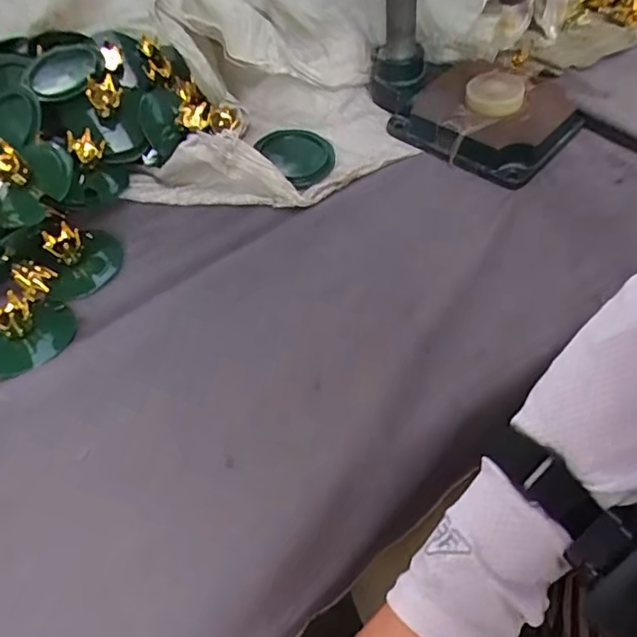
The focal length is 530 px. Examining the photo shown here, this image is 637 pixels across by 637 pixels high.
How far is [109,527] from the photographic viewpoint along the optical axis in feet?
1.05

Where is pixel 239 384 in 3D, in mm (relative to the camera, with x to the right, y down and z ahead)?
(-55, 46, 368)

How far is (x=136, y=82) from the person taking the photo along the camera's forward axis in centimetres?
62.3

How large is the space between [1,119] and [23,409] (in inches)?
10.39

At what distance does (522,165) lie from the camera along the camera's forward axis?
1.475 feet

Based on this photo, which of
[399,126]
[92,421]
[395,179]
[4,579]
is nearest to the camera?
[4,579]

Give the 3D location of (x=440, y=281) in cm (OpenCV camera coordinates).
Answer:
(9.5, -2.9, 41.0)

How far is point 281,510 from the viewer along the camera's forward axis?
0.33 meters

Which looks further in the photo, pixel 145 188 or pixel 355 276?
pixel 145 188

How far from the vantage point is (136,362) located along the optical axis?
37.6 centimetres

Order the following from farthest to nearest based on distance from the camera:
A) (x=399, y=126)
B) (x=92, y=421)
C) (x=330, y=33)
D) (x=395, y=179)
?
(x=330, y=33) → (x=399, y=126) → (x=395, y=179) → (x=92, y=421)

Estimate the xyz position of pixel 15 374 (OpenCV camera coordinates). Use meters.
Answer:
(-0.219, 0.040, 0.383)

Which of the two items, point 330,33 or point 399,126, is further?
point 330,33

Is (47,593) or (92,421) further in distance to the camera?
(92,421)

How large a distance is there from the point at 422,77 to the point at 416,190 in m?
0.15

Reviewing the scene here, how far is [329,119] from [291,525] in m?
0.39

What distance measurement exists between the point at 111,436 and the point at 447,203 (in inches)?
12.44

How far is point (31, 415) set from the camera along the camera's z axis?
35.2cm

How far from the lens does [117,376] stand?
1.212 ft

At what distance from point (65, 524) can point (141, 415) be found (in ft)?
0.25

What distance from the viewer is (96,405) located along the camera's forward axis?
14.04 inches

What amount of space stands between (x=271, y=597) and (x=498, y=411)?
17.9 cm

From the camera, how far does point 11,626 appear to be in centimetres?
28.9
